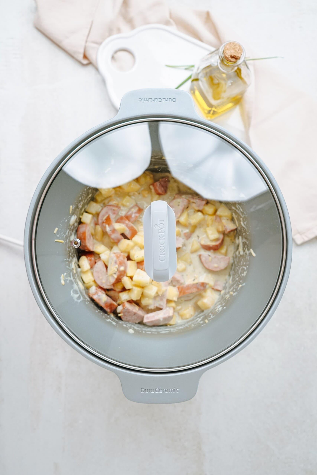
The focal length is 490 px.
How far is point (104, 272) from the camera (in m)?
0.58
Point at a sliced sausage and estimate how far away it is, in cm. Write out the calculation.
Pixel: (116, 267)
Opposite edges: (114, 283), (119, 252)
Apparent size = √((119 - 114)² + (283 - 252)²) = 31 px
True size ≈ 3.6 cm
Distance = focal length × true size / apparent size = 490 × 3.6 / 31 = 56.9 cm
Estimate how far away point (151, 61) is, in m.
0.70
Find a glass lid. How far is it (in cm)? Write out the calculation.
Pixel: (117, 243)
Opposite edges: (139, 369), (179, 120)
Apparent size = √((179 - 139)² + (369 - 120)²) = 252 px
True size ≈ 28.4 cm
Distance = focal length × true size / apparent size = 490 × 28.4 / 252 = 55.2 cm
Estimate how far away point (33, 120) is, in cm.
70.6
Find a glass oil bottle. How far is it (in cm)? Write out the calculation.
Pixel: (221, 79)
Opposite edges: (205, 116), (238, 43)
Apparent size = √((238 - 205)² + (116 - 43)²) = 80 px
True size ≈ 10.7 cm
Distance = focal length × true size / apparent size = 490 × 10.7 / 80 = 65.5 cm
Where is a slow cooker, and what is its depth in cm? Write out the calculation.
Pixel: (209, 176)
Opposite edges: (157, 89), (162, 402)
Apparent size = √((162 - 157)² + (402 - 89)²) = 313 px
True size ≈ 34.5 cm
Distance = focal length × true size / apparent size = 490 × 34.5 / 313 = 54.0 cm
